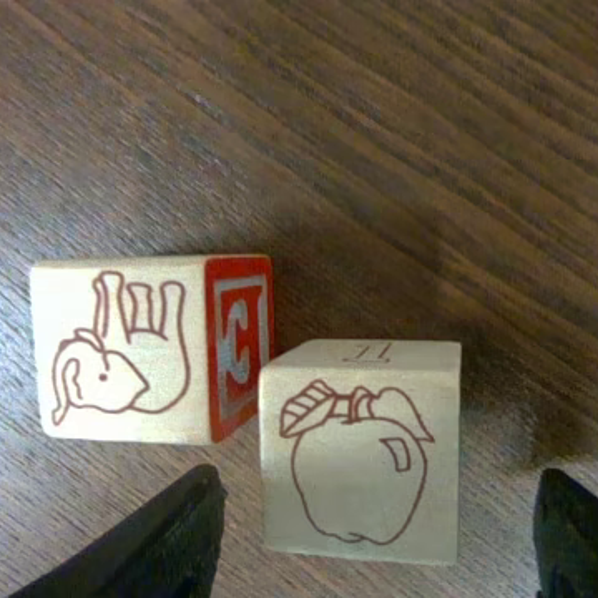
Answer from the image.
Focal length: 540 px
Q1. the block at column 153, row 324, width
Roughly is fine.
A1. approx. 40 mm

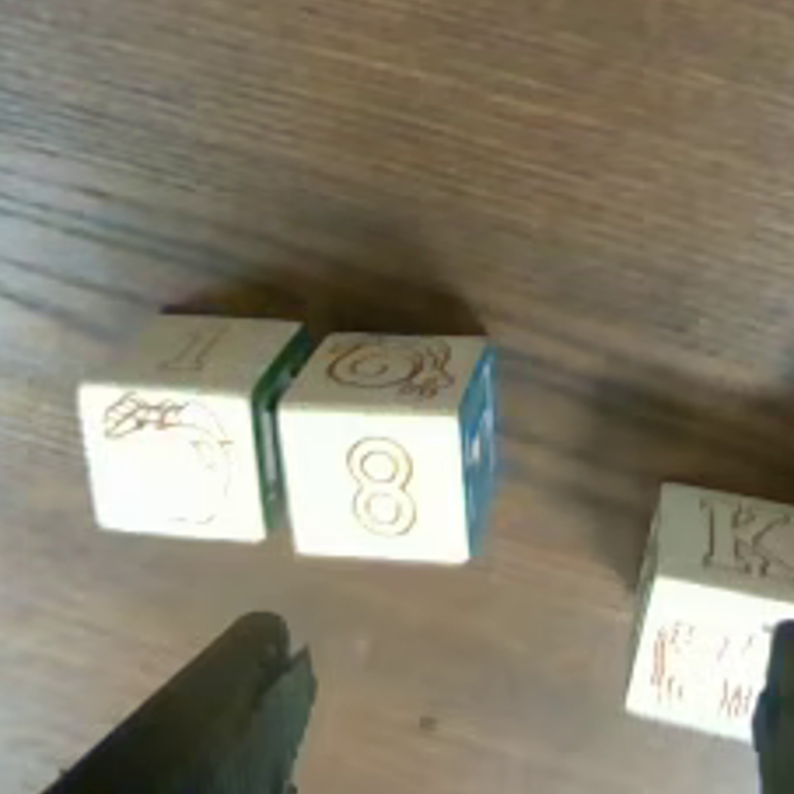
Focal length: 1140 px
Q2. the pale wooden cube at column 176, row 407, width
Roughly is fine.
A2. approx. 34 mm

